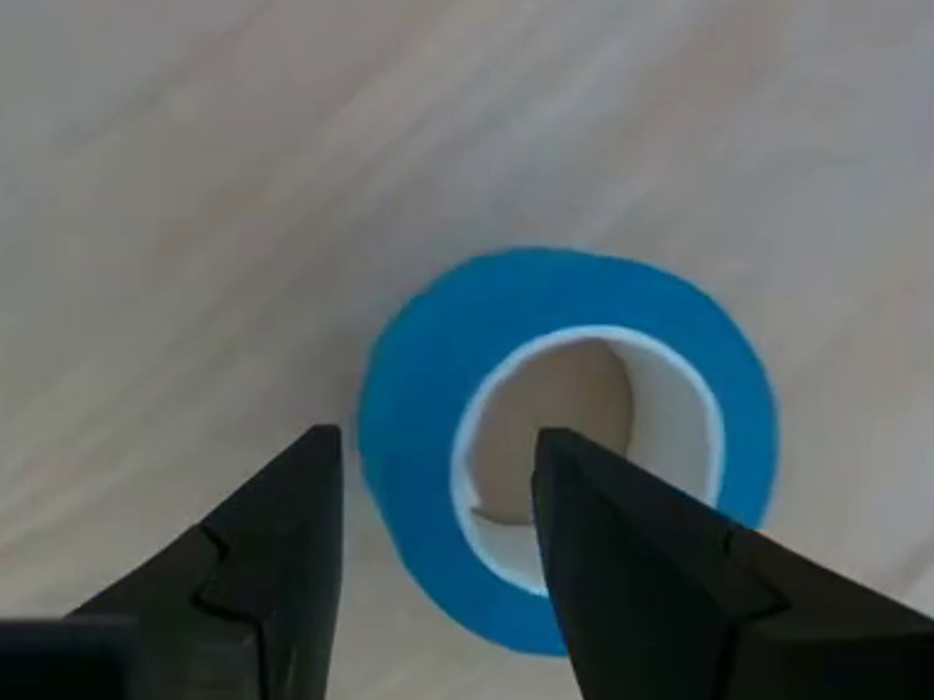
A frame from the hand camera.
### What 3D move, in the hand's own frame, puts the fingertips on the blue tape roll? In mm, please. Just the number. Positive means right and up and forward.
(+12, +18, +13)

